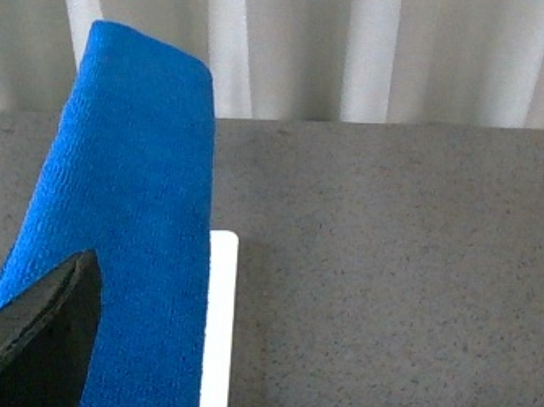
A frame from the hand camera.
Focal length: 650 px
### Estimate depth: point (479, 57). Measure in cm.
About 66.6cm.

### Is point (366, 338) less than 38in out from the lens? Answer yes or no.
Yes

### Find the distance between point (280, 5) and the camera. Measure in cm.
Roughly 61.4cm.

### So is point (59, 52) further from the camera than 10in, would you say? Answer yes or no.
Yes

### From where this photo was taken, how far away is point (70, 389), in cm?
The depth is 9.5cm.

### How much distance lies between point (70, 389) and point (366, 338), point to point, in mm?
About 375mm apart.

